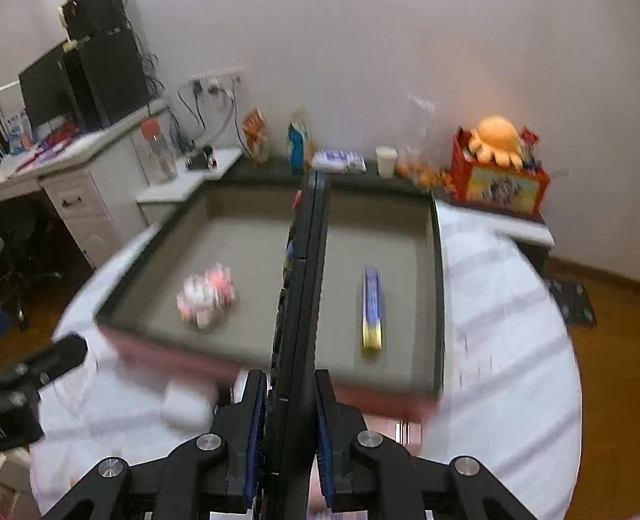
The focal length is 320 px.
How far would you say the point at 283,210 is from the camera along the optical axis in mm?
392

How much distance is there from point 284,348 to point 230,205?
34.2cm

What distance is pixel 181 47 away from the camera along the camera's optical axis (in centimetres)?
100.0

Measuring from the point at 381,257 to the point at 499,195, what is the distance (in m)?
0.83

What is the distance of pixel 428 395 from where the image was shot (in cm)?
17.7

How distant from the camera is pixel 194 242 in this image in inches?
14.66

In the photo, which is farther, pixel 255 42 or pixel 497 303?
pixel 255 42

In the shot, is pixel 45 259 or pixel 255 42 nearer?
pixel 255 42

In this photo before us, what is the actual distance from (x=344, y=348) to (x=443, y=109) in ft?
3.47

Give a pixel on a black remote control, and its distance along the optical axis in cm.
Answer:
(300, 307), 9.4 cm

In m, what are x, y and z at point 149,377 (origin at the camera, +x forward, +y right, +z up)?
(0.241, -0.149, -0.100)

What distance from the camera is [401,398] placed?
0.18 m

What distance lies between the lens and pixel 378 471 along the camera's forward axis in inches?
2.39

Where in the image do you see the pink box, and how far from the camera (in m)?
[437,307], 0.235 m

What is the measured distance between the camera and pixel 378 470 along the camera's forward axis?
61 mm

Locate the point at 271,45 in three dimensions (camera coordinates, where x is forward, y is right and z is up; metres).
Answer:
(0.973, -0.150, 0.780)

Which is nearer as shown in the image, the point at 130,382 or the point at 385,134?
the point at 130,382

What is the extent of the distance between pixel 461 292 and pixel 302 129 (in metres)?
0.94

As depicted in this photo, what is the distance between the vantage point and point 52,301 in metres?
1.29
